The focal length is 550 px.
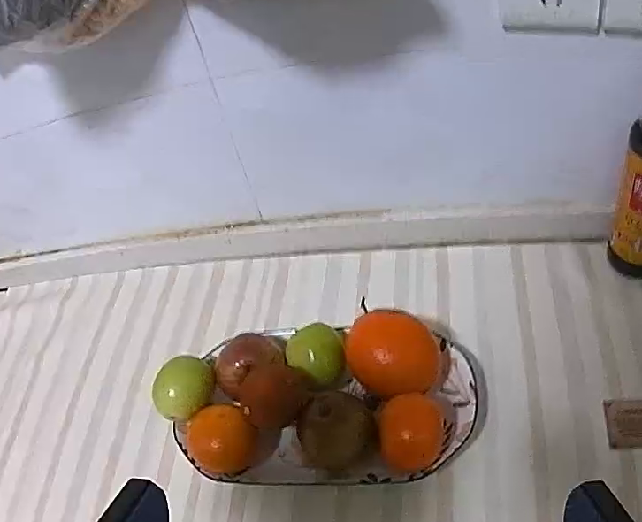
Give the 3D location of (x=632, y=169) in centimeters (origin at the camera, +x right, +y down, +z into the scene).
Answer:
(27.8, -9.1, 44.2)

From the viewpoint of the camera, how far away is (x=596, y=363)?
1.502ft

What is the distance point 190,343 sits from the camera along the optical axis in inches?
22.71

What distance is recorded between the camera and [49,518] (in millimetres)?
463

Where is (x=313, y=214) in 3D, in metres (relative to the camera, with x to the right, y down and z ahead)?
(-0.008, -0.051, 0.606)

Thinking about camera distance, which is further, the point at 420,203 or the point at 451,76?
the point at 420,203

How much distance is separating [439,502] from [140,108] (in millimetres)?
455

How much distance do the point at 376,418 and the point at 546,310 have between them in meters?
0.212

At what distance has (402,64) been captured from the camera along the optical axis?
0.463 metres

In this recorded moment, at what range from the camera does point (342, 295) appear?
57.7 centimetres

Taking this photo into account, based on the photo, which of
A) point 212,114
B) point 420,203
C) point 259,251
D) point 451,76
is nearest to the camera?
point 451,76

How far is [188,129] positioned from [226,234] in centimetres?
13.8

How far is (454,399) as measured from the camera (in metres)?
0.450

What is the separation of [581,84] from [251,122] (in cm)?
30.9

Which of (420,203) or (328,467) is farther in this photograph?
(420,203)

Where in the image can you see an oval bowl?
(473,395)

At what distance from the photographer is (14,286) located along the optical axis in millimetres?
727

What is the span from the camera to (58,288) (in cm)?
69.7
